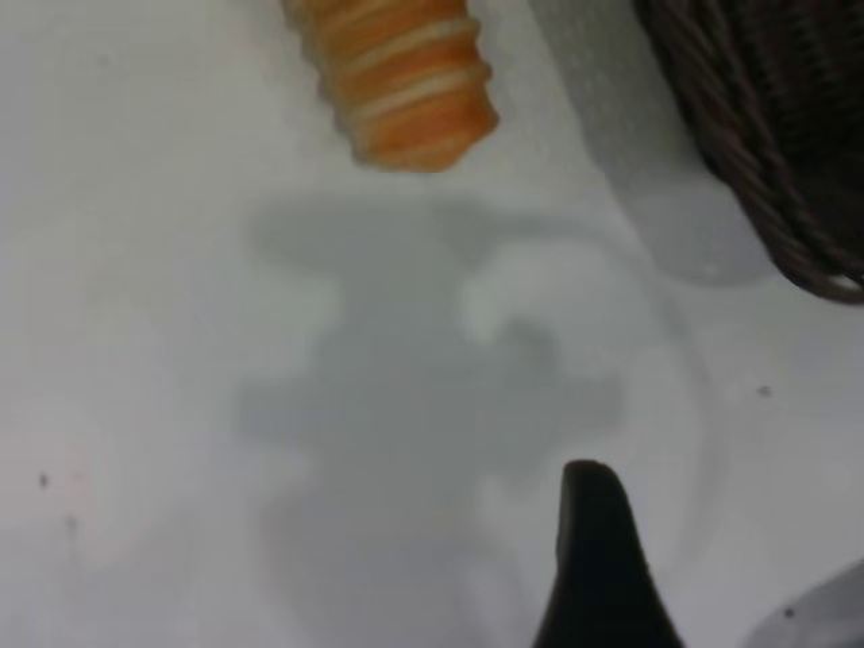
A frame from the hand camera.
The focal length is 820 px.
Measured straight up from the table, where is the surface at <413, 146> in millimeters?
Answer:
36
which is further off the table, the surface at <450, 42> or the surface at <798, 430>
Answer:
surface at <450, 42>
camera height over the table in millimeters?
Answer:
342
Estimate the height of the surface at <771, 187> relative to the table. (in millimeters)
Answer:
94
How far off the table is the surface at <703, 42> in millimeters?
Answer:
94
